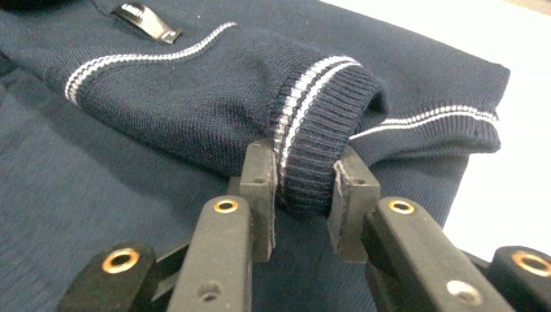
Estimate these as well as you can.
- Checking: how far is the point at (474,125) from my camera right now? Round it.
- 13 cm
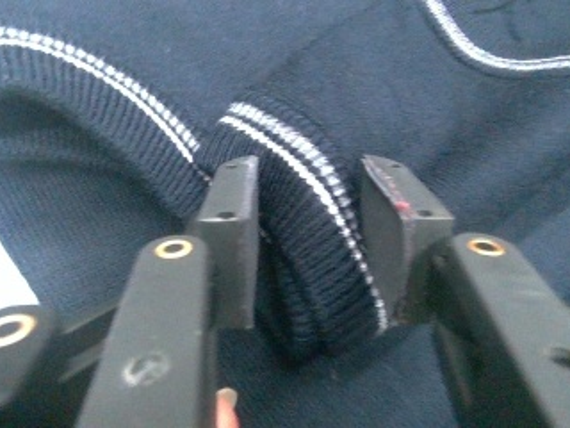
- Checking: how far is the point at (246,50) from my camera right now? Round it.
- 14 cm
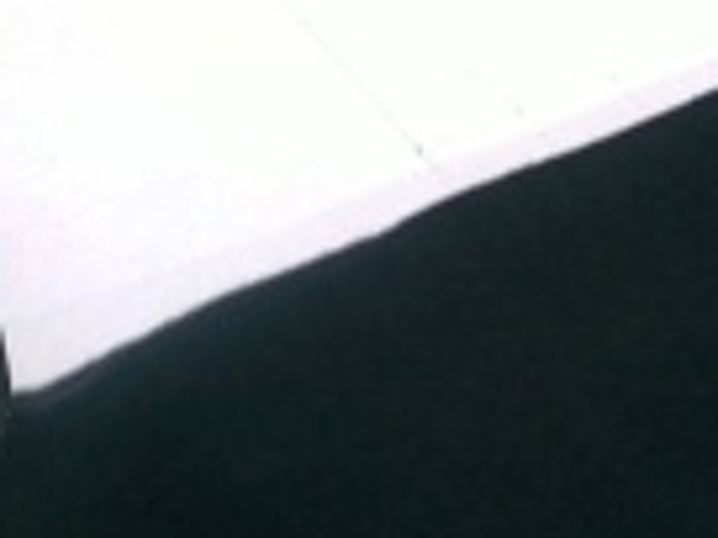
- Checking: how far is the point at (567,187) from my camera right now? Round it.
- 25 cm
